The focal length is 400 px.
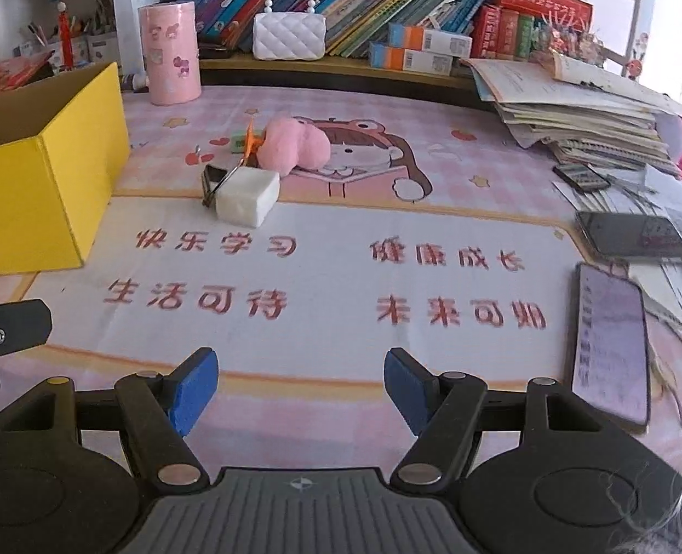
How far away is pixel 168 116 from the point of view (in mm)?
525

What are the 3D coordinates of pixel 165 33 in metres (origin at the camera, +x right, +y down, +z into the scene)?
(-0.250, -0.357, 0.482)

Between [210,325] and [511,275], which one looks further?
[511,275]

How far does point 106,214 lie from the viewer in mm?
342

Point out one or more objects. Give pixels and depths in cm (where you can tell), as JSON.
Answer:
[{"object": "white quilted bag", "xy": [289, 35], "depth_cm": 60.8}, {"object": "pink cylinder tin", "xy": [168, 53], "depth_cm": 50.5}, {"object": "black binder clip", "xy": [213, 182], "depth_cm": 33.9}, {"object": "pink plush", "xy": [294, 147], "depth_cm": 39.5}, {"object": "green eraser", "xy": [238, 142]}, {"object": "white block", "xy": [248, 197], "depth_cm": 32.8}]

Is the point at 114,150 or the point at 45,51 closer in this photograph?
the point at 114,150

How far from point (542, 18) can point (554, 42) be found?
10.1cm

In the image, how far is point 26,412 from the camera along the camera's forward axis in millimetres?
63

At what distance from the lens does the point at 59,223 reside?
0.253 m

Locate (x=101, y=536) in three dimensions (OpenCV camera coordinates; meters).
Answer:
(-0.030, 0.035, 0.039)

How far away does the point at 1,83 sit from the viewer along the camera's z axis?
1.724ft

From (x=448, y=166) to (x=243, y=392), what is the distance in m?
0.363

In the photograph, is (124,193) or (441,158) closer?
(124,193)

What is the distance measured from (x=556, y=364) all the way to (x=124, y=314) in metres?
0.310

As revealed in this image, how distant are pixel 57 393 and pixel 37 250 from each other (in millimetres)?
265

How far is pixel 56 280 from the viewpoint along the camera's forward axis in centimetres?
27.3

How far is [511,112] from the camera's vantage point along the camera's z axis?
0.493 meters

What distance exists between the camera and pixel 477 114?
630mm
